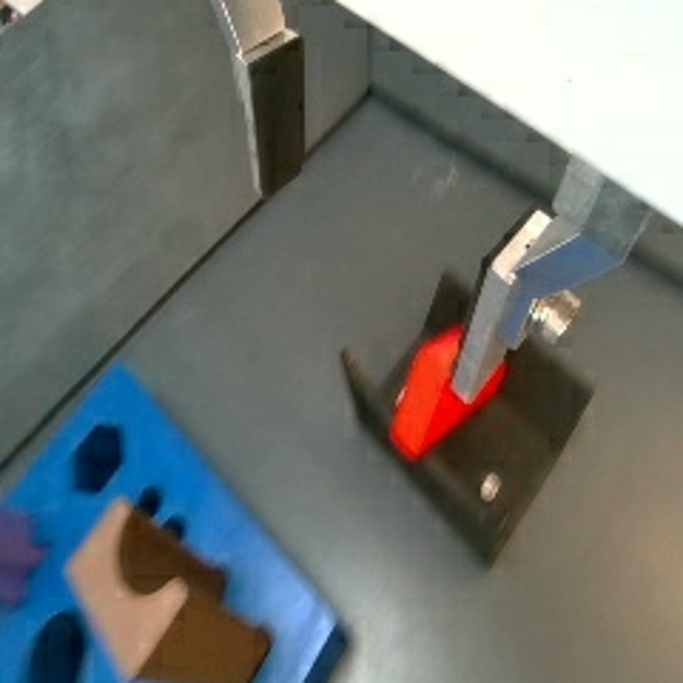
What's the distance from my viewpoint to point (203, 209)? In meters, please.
The camera is 0.435 meters from point (203, 209).
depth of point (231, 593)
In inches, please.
10.1 inches from the camera.
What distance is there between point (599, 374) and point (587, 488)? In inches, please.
Straight line: 2.6 inches.
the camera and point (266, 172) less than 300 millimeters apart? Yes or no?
yes
